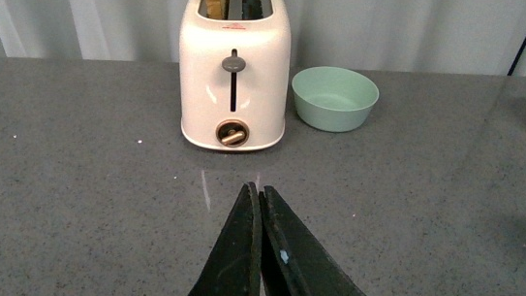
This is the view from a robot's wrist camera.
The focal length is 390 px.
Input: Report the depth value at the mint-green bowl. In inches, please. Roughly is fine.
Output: 24 inches
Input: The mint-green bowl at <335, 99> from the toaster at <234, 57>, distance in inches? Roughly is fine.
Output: 10 inches
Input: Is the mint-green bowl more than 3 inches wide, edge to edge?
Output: yes
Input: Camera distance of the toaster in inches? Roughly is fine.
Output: 16 inches
